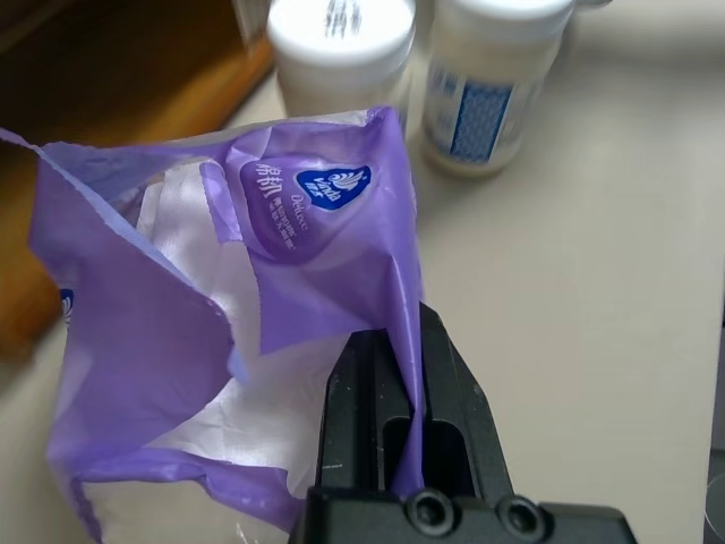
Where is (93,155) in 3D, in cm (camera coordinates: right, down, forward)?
(-7.1, -3.1, 11.7)

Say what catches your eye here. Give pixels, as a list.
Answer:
- purple film (306, 260)

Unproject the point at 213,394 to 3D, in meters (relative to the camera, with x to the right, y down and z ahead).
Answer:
(-0.037, 0.030, 0.111)

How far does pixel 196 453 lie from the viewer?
0.111 metres

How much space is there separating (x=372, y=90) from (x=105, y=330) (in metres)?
0.126

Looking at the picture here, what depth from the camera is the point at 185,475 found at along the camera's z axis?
4.10 inches

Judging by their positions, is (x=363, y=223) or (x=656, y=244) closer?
(x=363, y=223)

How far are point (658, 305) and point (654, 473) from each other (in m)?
0.072

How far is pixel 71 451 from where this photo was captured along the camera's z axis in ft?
0.360

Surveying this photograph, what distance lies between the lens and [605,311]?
191mm

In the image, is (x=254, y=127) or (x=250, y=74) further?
(x=250, y=74)

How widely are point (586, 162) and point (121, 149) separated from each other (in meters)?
0.219

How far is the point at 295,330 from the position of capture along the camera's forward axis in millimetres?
101

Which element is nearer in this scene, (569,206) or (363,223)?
(363,223)

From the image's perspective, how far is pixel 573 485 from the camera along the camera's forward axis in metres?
0.153

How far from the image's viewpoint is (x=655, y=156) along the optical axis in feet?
0.779

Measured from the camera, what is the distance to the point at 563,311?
192mm

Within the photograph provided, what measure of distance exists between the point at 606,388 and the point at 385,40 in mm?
157
